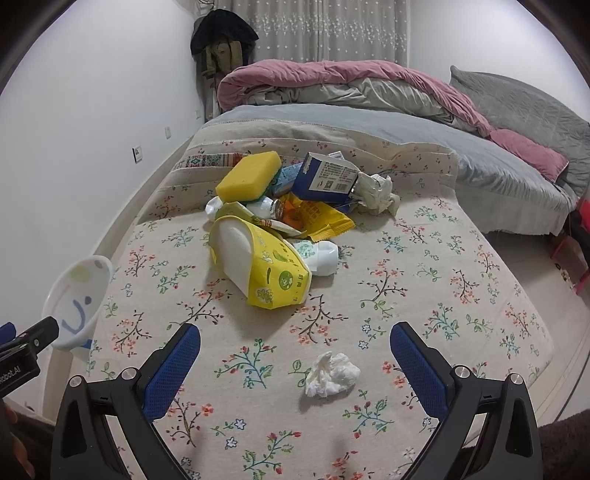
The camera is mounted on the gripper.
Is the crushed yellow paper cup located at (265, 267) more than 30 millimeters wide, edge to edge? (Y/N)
Y
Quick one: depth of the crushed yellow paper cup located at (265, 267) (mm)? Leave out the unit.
182
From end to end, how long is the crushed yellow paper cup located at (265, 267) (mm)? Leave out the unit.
107
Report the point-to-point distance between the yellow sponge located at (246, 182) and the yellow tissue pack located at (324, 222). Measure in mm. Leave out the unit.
106
